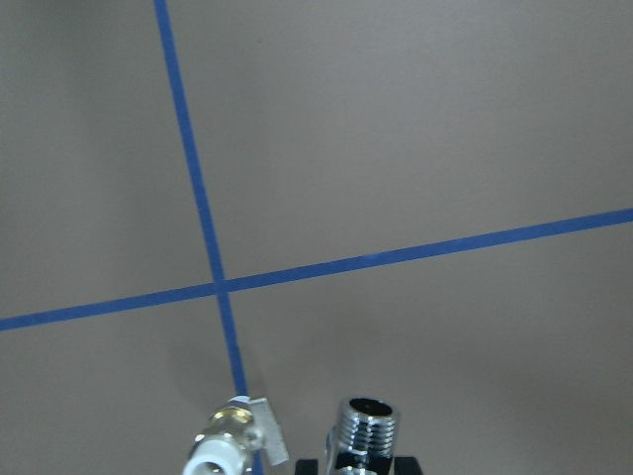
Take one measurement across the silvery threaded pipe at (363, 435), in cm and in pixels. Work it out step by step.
True span ≈ 2.1 cm
Edges: (329, 435), (395, 435)
Span in the image = 395 − 329 = 66 px
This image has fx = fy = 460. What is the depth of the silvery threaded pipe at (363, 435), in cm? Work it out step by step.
Depth = focal length × true span ÷ span in the image = 460 × 2.1 ÷ 66 = 14.6 cm
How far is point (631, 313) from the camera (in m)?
0.343
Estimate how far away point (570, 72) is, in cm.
34.0
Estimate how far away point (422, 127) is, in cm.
35.2
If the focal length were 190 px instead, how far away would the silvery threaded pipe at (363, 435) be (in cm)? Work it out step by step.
Depth = focal length × true span ÷ span in the image = 190 × 2.1 ÷ 66 = 6.0 cm
